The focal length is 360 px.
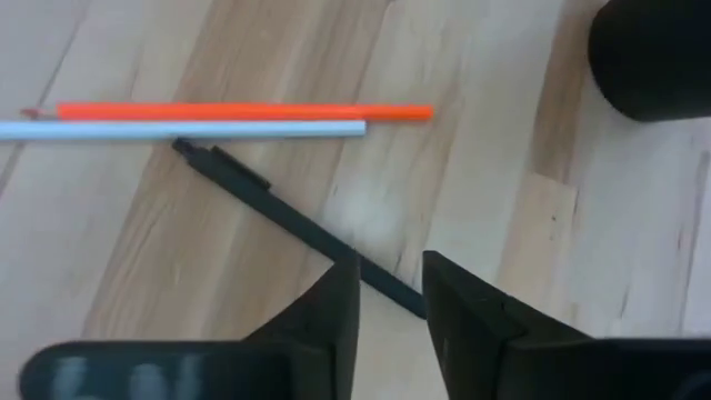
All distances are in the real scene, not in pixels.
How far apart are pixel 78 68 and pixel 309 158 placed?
102 millimetres

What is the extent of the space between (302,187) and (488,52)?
0.127 m

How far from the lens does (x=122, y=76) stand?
15.3 cm

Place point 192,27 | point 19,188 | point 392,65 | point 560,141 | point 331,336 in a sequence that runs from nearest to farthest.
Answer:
point 331,336, point 19,188, point 192,27, point 392,65, point 560,141

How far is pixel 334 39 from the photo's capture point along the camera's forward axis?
177 mm

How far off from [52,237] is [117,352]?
0.478 ft

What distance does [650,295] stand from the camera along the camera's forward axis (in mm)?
213

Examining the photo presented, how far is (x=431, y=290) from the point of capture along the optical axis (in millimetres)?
93

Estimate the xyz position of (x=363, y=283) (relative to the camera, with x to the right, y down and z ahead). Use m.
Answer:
(0.004, 0.039, 0.172)

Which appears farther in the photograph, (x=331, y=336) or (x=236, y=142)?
(x=236, y=142)

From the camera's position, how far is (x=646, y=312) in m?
0.212

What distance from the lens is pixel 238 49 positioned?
0.165 meters

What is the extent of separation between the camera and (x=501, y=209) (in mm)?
193

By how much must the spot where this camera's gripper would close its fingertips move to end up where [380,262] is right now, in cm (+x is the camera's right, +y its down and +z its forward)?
(0.1, 1.1, 6.5)

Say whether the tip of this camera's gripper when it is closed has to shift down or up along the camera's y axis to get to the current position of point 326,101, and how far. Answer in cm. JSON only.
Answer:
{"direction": "up", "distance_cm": 6.7}

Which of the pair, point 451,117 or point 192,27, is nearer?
point 192,27

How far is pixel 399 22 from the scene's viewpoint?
186 millimetres

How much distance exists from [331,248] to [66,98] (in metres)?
0.127

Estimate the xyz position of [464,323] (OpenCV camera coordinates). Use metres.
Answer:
(0.022, 0.025, 0.074)

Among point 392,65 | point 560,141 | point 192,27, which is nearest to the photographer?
point 192,27

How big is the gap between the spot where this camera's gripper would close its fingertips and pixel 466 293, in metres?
0.036

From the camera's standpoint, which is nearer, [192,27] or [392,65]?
[192,27]

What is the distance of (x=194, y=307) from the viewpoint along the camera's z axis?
0.503 feet

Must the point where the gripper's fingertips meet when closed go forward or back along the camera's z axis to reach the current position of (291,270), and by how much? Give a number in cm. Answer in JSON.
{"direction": "forward", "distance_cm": 5.5}

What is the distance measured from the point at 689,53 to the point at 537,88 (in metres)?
0.064

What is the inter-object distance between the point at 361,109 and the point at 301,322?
129 millimetres

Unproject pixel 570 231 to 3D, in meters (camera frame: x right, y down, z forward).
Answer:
(0.121, 0.017, 0.203)
